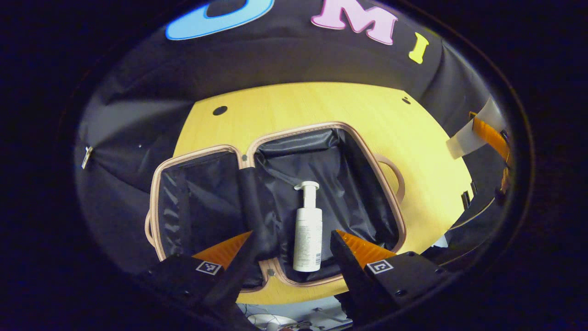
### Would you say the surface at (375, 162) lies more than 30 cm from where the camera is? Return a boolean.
false

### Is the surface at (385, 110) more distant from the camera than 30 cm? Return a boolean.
true

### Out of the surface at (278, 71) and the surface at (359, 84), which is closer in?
The surface at (278, 71) is in front.

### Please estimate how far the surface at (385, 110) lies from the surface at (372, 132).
It's about 19.3 cm.

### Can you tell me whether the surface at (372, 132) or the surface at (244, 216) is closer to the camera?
Closer: the surface at (244, 216)

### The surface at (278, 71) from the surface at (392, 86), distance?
~58.7 cm

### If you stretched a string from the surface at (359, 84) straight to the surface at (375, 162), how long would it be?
They're about 53.8 cm apart.

